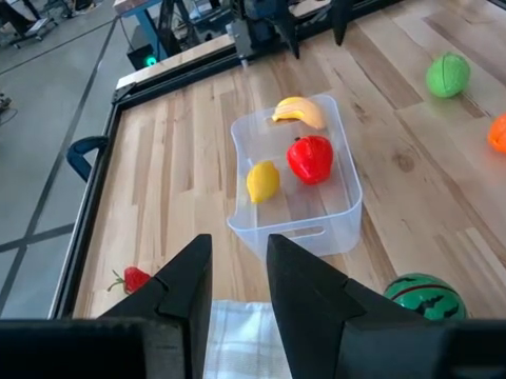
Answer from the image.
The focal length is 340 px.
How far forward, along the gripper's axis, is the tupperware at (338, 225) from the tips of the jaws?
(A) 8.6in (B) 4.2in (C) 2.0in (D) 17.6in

(A) 8.6in

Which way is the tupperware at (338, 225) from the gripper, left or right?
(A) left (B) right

(B) right

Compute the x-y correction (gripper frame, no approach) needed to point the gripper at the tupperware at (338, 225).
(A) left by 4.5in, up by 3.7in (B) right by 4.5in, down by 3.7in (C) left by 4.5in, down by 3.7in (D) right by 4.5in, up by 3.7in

(B) right by 4.5in, down by 3.7in

